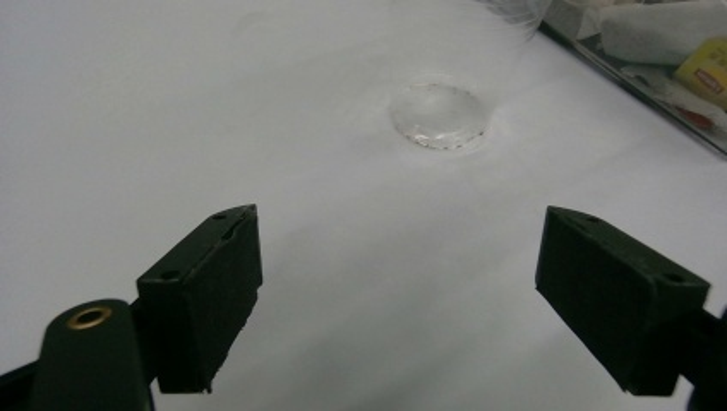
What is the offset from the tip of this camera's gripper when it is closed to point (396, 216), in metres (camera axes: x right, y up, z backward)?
(0.004, 0.003, -0.039)

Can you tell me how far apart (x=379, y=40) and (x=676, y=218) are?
173mm

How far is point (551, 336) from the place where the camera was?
127mm

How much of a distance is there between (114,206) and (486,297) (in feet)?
0.501

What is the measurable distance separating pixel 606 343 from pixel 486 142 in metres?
0.120

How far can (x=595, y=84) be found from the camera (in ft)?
0.660

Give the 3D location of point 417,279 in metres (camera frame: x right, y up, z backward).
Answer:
(0.020, -0.027, -0.138)

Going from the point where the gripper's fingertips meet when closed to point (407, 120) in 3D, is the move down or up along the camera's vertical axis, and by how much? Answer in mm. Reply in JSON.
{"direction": "up", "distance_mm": 47}

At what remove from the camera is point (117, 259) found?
14.0 cm

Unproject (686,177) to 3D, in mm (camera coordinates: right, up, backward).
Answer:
(146, 13, -167)

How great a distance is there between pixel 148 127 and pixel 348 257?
0.394 ft

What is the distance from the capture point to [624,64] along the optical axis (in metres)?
0.192

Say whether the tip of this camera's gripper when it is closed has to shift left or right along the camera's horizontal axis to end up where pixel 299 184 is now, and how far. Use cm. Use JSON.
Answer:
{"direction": "left", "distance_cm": 3.7}

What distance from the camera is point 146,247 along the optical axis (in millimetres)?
143

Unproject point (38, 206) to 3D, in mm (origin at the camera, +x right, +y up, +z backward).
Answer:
(-135, 0, -153)

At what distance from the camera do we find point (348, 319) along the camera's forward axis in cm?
12.9

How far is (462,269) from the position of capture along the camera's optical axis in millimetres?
140

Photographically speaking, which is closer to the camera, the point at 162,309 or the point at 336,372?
the point at 162,309

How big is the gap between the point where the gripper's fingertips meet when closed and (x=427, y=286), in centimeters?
3.5

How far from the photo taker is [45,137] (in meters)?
0.174

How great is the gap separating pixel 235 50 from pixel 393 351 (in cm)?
18.5

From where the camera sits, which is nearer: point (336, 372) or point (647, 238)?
point (336, 372)

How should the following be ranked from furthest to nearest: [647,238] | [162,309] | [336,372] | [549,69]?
[549,69], [647,238], [336,372], [162,309]

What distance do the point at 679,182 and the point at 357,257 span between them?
14.9 cm

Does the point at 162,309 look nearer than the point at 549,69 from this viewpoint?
Yes

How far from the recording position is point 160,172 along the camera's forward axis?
6.46 inches

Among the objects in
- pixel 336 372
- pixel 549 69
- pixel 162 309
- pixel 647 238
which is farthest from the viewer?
pixel 549 69
